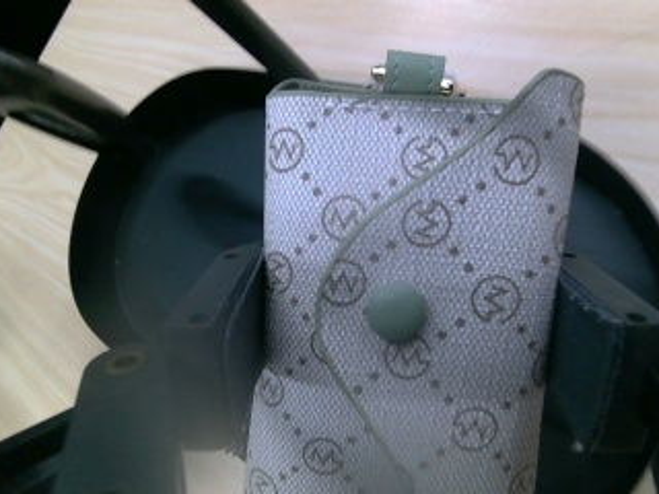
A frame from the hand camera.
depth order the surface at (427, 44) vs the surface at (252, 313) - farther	surface at (427, 44)
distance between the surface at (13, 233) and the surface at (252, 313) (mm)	356
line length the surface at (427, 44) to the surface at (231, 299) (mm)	184
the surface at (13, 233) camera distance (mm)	355
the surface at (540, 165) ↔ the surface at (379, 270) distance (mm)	32
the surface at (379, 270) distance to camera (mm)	78
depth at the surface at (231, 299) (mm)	76
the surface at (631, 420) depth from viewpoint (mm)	67
